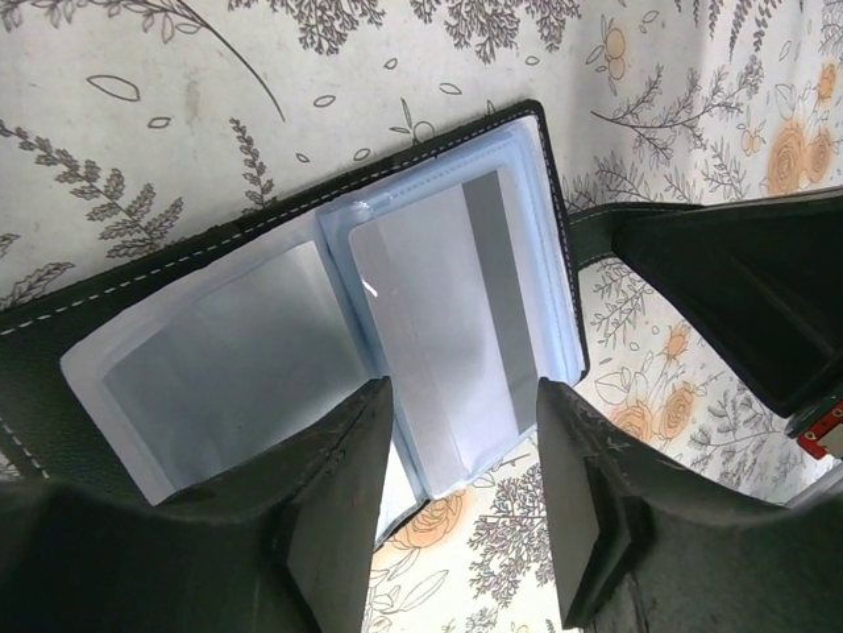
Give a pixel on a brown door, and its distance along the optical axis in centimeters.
not in this picture
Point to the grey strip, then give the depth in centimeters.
x=499, y=285, 17.0 cm
